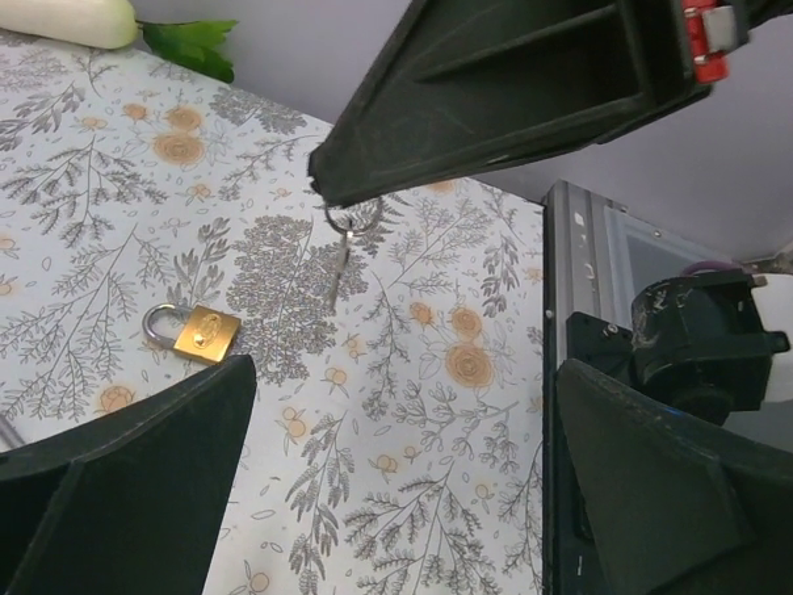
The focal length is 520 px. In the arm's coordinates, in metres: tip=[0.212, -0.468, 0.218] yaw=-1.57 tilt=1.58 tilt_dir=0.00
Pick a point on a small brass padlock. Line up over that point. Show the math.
Small brass padlock: at (205, 340)
Where the gripper would land: (300, 547)
Gap right in the image ≈ -0.079 m
Gap up in the image ≈ 0.113 m
Image right, in the arm's axes = (cos(yaw), sin(yaw)) = (cos(-1.57), sin(-1.57)) = (0.001, -1.000)
Image up, in the arm's axes = (-sin(yaw), cos(yaw)) = (1.000, 0.001)
Move = gap right * image right + gap up * image up = -0.079 * (0.001, -1.000) + 0.113 * (1.000, 0.001) = (0.113, 0.079) m
Goal = tip + move = (0.212, -0.468) + (0.113, 0.079) = (0.325, -0.389) m
Length of the move = sqrt(0.113^2 + 0.079^2) = 0.138 m
Lined up before the move (within 0.02 m)? 0.138 >= 0.02, so no
